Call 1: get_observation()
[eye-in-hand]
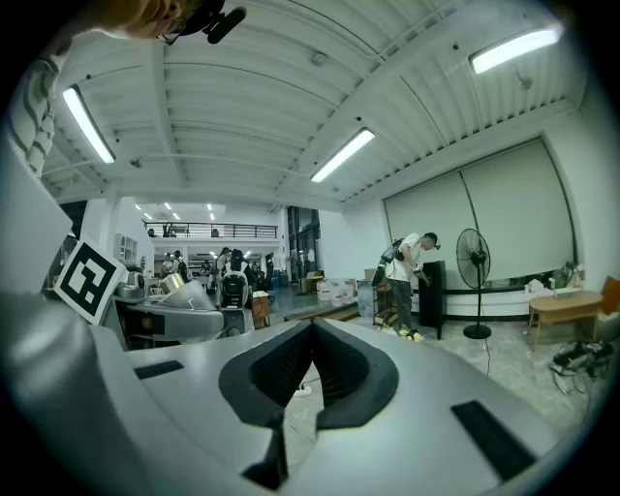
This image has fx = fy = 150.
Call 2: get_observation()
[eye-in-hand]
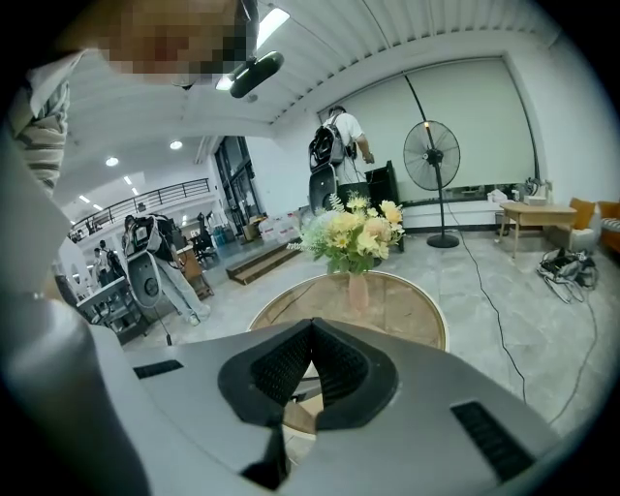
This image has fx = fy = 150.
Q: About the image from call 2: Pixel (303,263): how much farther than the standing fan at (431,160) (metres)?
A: It's 0.90 meters deeper.
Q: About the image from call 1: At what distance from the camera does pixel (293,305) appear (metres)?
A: Depth: 3.23 meters.
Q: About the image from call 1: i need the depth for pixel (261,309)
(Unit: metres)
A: Approximately 2.20 meters.
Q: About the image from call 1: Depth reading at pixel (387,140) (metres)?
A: 1.75 meters or so.
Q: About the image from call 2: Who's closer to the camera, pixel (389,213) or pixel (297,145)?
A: I'd say pixel (389,213).
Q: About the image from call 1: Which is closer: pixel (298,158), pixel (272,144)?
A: Pixel (272,144) is closer.
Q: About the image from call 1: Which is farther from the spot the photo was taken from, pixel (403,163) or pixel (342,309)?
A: It would be pixel (342,309).
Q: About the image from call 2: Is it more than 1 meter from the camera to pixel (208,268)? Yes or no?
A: yes
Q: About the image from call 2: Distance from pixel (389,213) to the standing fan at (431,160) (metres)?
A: I get 1.70 meters.
